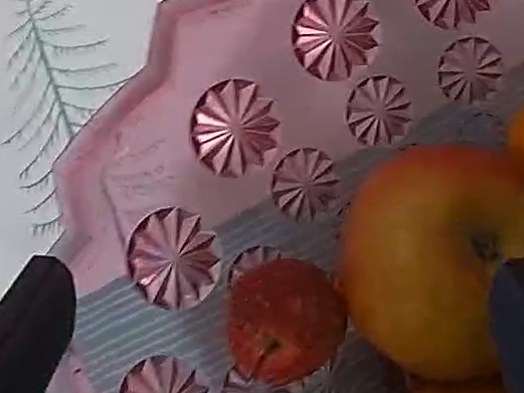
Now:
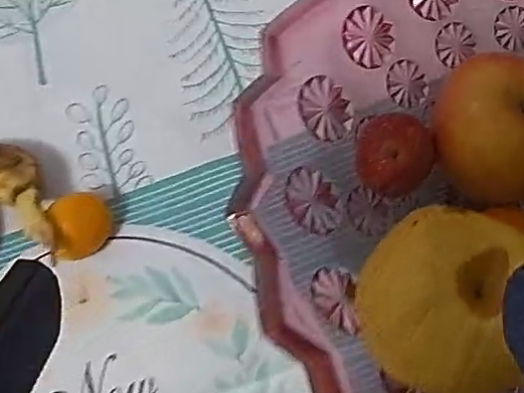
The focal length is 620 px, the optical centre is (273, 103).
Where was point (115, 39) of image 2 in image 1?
out of view
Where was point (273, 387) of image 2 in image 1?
out of view
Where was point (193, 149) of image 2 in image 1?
hidden
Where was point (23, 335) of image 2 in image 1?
on the gripper
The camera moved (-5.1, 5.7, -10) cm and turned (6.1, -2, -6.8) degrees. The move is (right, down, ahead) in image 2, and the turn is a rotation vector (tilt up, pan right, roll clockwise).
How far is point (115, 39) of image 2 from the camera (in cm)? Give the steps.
Same point in image 1: out of view, so can't triangulate
Depth by eye ≈ 36.0 cm
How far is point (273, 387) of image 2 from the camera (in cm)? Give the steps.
Same point in image 1: out of view, so can't triangulate
Depth by eye ≈ 25.0 cm
